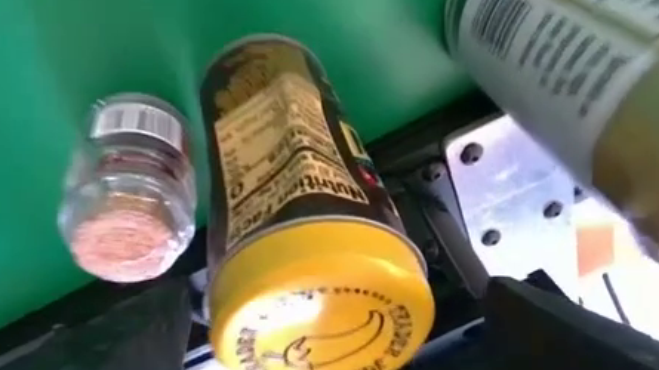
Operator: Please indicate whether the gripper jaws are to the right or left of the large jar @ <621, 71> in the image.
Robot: left
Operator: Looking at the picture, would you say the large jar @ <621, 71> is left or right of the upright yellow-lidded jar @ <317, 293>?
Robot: right
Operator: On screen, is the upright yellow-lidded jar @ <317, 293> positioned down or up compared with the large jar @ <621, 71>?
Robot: down
